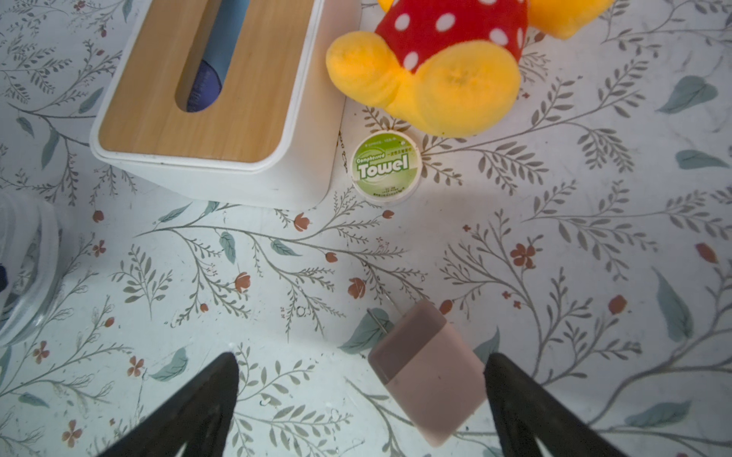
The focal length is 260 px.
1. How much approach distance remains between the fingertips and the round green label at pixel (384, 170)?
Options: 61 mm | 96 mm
96 mm
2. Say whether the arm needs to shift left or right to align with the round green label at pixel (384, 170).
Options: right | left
right
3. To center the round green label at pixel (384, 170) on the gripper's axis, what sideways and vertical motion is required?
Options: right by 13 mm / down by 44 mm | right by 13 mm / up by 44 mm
right by 13 mm / up by 44 mm
